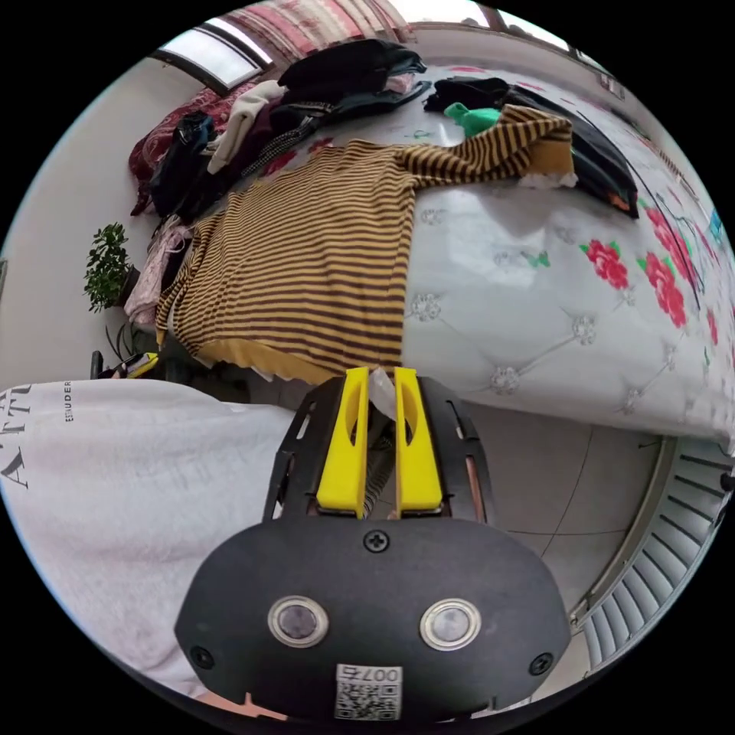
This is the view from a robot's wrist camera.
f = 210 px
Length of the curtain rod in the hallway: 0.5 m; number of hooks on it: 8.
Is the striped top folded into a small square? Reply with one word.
No
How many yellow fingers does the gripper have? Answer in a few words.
Two yellow fingers
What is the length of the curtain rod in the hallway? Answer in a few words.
0.5 m
Depth estimate for the sweater located at (305, 260), please. Answer in a sentence.
That's 25.4 centimeters.
whether the spot at (220, 305) is farther from the viewer than the spot at (422, 314)
Return a boolean.
true
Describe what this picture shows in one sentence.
A black gripper with yellow fingers is in front of a striped long-sleeved top spread out on a bed with a pale floral cover, with piles of other clothes behind it.
